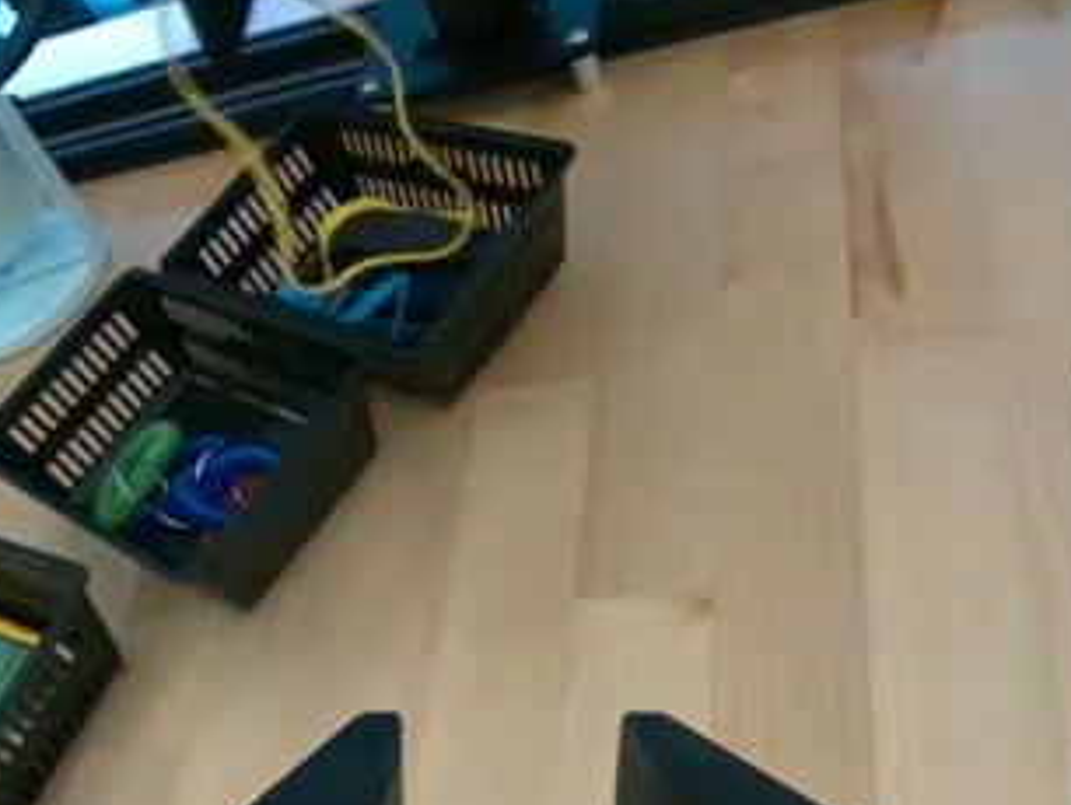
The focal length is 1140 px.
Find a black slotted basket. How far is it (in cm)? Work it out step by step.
Location: (169, 351)
Edge pixels: (111, 545), (254, 313)
Apparent span = sqrt((254 - 111)^2 + (545 - 313)^2) = 273 px
Physical span ≈ 11.5 cm
Depth = focal length * physical span / apparent span = 1140 * 11.5 / 273 = 48.0 cm
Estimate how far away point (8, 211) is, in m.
0.580
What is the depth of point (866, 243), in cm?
42.9
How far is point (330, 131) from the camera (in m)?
0.528
